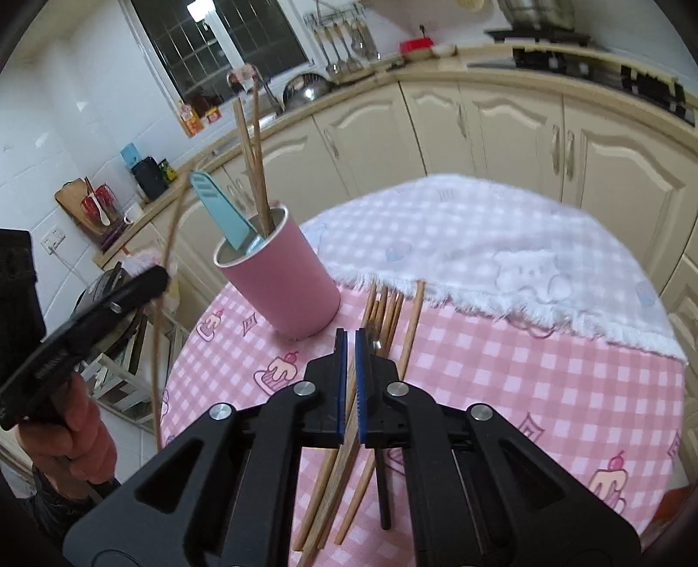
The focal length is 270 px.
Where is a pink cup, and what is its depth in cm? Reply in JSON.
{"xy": [282, 278], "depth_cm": 21.5}
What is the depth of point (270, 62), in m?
1.260
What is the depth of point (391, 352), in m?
0.217
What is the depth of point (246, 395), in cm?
23.5
